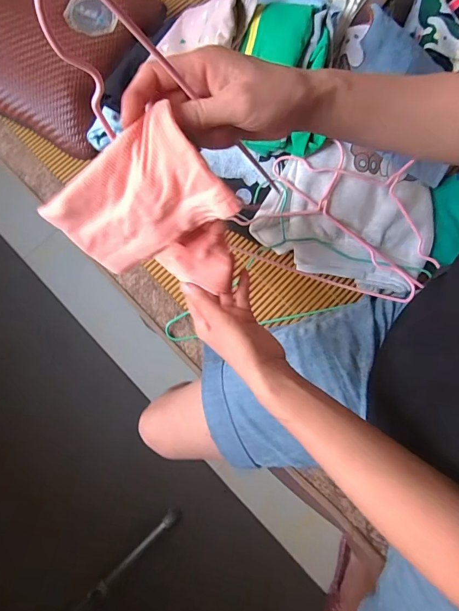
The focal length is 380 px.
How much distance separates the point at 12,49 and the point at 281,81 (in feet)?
1.776

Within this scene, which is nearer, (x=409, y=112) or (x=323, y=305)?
(x=409, y=112)

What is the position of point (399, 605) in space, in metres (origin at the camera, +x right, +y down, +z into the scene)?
(0.191, 0.336, 0.473)

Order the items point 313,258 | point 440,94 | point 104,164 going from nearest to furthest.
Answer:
1. point 104,164
2. point 440,94
3. point 313,258

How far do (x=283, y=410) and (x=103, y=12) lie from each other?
0.661 meters

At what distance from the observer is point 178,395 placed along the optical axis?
0.525m

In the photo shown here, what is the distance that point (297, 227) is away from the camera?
0.530 meters

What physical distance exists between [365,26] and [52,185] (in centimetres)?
50.1

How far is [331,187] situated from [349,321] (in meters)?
0.185

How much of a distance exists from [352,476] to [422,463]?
0.054 m

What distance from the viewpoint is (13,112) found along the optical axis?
1.900 ft

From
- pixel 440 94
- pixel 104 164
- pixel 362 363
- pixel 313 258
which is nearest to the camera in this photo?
pixel 104 164

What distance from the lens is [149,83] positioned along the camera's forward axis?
23.6 centimetres

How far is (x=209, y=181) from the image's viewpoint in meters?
0.245

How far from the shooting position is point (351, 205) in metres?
0.523

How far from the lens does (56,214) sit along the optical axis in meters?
0.286

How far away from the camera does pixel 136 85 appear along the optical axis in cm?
23.3

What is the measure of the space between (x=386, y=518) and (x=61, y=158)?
0.634 m

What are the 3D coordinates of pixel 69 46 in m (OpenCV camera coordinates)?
(-0.253, -0.411, 0.546)

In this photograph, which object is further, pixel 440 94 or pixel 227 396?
pixel 227 396

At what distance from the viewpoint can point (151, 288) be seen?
56.1 cm

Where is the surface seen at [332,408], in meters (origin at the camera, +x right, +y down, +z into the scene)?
(0.088, 0.086, 0.342)

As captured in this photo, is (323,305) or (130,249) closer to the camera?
(130,249)
